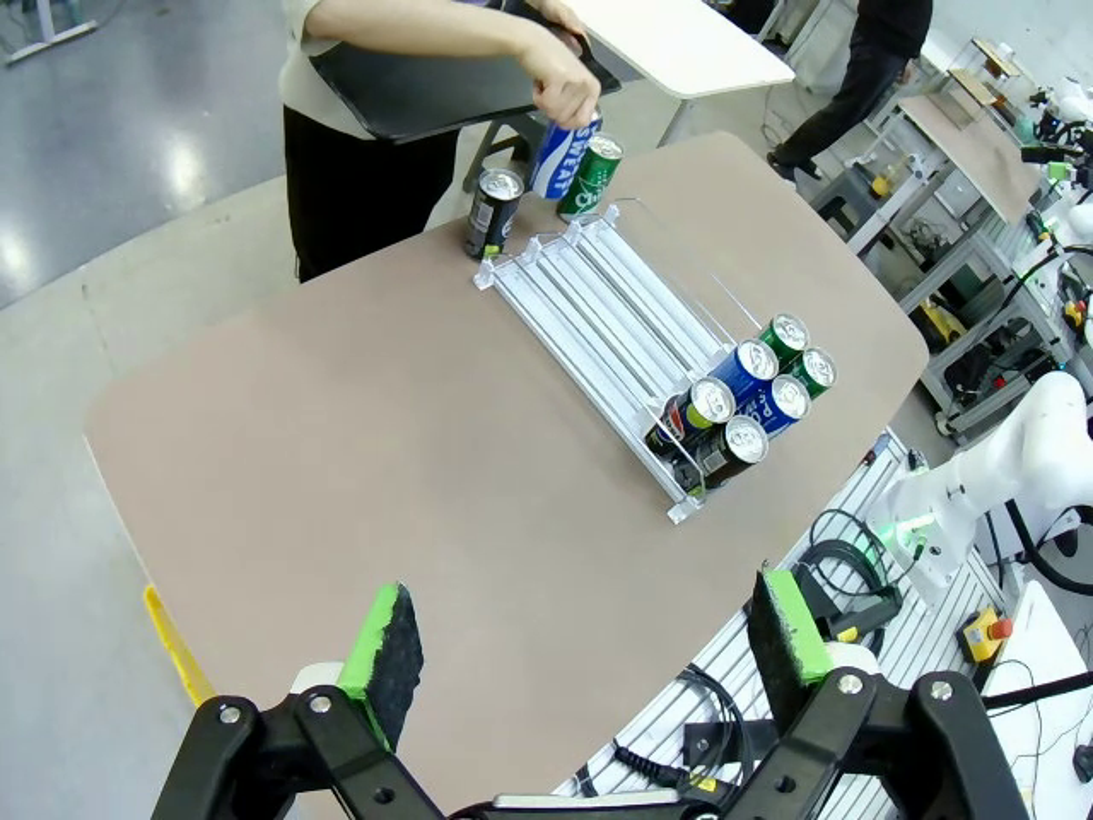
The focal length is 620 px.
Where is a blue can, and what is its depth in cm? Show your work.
Pixel: (779, 402)
Edges: (762, 386), (789, 424)
Size in pixels = sqrt((789 - 762)^2 + (424 - 386)^2) = 47 px
True size: about 4.9 cm
Depth = focal length * true size / size in pixels = 620 * 4.9 / 47 = 64.6 cm
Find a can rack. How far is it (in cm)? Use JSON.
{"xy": [620, 323], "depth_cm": 77.2}
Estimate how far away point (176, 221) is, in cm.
165.7
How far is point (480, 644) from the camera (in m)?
0.561
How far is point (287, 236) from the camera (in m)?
1.743
